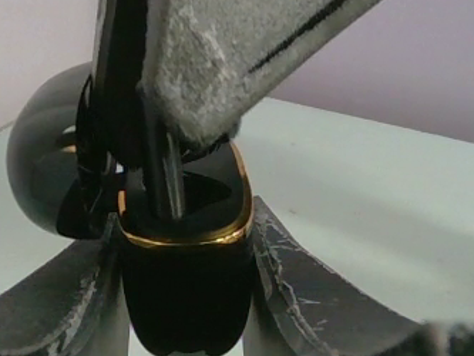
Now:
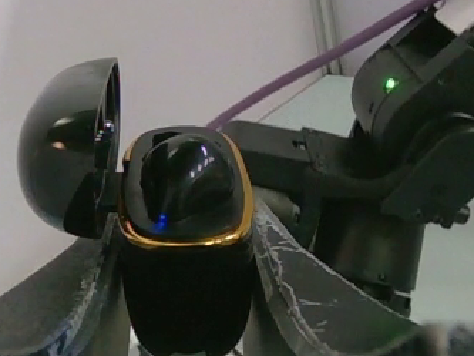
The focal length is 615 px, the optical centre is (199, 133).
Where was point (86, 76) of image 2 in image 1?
moved
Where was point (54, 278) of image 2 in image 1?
on the gripper
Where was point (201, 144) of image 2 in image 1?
moved
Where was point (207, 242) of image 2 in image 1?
moved
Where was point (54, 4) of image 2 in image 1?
out of view
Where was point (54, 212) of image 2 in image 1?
on the gripper
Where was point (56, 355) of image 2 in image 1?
on the gripper
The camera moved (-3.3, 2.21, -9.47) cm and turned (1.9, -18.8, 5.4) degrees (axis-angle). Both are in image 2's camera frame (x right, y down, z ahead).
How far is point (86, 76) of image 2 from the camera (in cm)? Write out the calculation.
Match in image 1: it moved, so can't triangulate
Depth by eye ≈ 11.4 cm
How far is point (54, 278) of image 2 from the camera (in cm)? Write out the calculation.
Match in image 1: it moves with the camera, so can't triangulate
Depth by eye ≈ 9.4 cm
